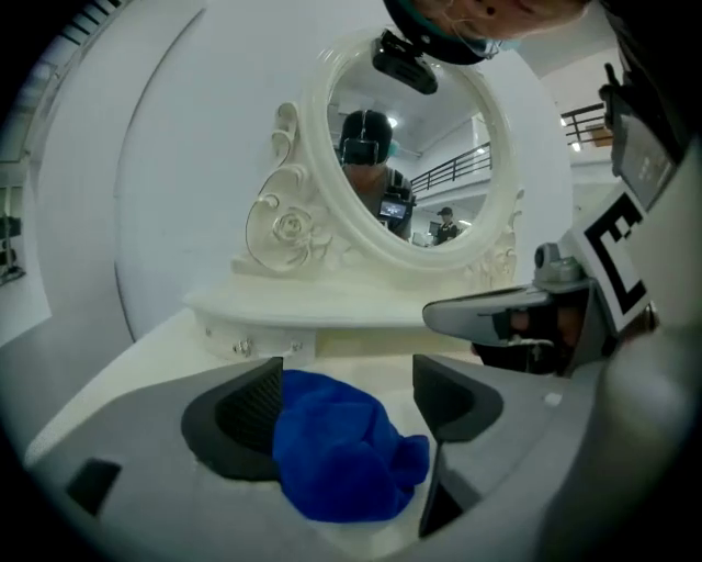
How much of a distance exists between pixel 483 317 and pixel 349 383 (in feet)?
0.595

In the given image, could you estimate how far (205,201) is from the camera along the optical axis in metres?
0.255

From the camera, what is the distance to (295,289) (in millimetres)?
259

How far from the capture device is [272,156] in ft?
0.748

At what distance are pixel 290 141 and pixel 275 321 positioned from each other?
0.276m

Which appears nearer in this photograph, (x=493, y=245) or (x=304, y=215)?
(x=304, y=215)

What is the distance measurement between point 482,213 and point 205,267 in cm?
66.8

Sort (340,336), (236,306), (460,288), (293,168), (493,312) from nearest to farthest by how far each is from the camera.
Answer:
(493,312) → (236,306) → (293,168) → (340,336) → (460,288)

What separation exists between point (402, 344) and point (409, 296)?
0.094 metres

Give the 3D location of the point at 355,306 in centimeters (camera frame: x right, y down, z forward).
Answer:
(0.6, 3.9, 23.0)

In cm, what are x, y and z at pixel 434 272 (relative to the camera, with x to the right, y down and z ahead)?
(17.0, -1.3, 31.8)

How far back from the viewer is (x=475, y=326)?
0.106m

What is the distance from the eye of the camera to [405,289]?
1.080 ft

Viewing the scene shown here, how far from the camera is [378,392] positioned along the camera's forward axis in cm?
19.5

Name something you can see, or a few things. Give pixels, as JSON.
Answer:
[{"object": "mirror", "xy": [411, 142]}]

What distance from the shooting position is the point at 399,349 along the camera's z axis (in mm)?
281

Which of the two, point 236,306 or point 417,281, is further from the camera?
point 417,281

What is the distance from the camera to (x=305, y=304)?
0.209 metres
